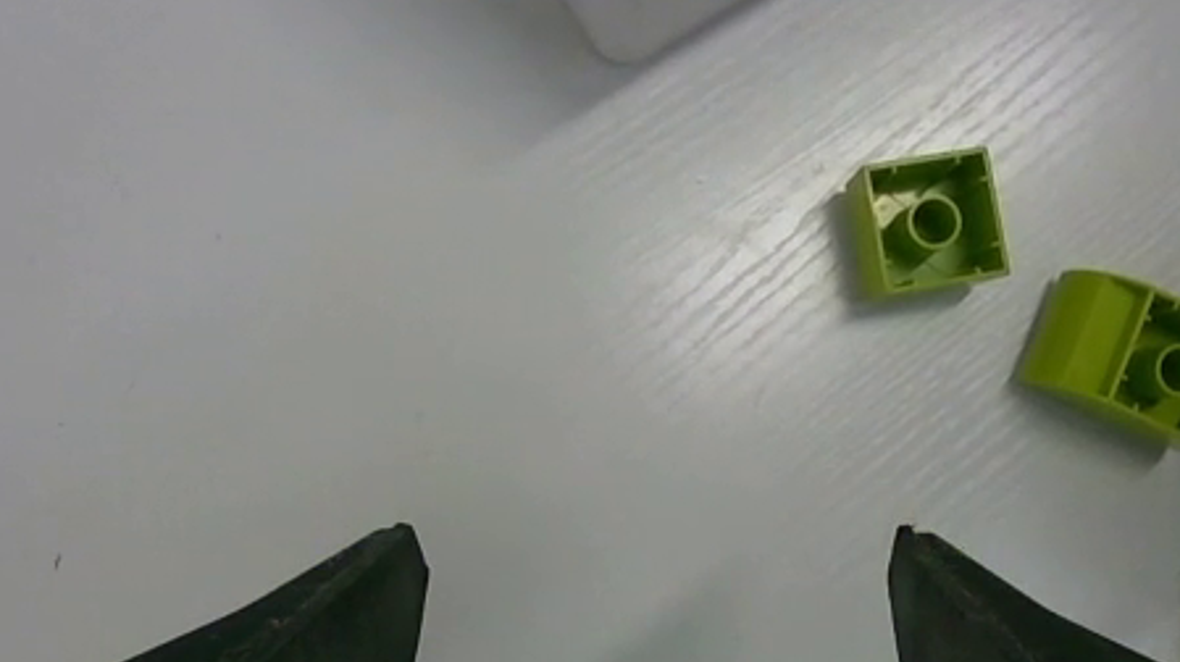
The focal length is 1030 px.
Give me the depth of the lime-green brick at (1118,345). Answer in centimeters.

25.2 centimeters

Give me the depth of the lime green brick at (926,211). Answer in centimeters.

25.4 centimeters

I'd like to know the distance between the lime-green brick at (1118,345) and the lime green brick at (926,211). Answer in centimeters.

5.7 centimeters

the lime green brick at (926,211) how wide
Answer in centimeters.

3.5 centimeters

